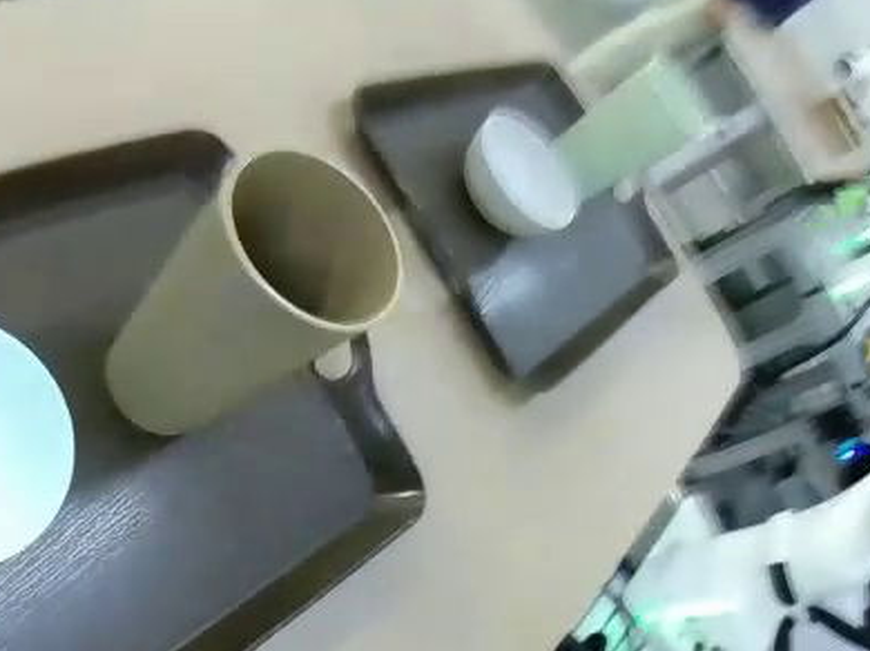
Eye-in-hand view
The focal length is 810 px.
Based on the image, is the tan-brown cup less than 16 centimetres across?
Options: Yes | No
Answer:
Yes
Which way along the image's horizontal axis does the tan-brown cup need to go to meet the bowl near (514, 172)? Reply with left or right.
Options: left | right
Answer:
right
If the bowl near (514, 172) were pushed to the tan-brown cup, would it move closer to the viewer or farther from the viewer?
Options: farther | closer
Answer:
closer
